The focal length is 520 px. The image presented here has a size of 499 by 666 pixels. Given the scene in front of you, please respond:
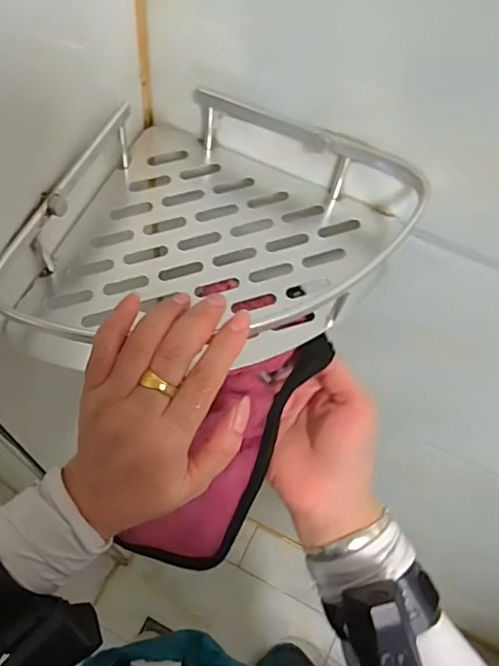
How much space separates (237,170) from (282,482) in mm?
239

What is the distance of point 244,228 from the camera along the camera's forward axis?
390mm

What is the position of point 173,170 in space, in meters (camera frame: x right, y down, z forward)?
(-0.059, -0.122, 0.407)

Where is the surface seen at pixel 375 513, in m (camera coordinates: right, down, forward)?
(0.082, 0.119, 0.342)

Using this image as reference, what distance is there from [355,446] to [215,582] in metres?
1.172

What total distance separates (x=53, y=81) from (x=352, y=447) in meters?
0.285

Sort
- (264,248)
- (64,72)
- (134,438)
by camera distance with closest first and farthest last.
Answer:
(134,438)
(64,72)
(264,248)

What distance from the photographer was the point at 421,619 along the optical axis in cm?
32.6

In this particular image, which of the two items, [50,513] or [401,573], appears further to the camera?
[401,573]

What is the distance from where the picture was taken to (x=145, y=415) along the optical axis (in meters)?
0.276

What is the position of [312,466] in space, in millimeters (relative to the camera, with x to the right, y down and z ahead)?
(40, 87, 337)

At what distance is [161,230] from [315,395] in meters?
0.162

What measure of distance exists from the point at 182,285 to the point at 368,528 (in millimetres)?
205

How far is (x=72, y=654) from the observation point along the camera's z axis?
0.921ft

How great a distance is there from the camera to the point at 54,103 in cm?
30.8

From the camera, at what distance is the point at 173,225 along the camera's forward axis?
1.268ft

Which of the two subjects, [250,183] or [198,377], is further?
[250,183]

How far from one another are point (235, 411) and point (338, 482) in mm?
96

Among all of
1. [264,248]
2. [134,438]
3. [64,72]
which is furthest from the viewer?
[264,248]

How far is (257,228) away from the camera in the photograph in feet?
1.287

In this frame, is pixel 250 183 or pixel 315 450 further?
pixel 250 183

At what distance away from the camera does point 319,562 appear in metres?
0.338

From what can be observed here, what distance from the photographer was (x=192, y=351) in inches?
10.98
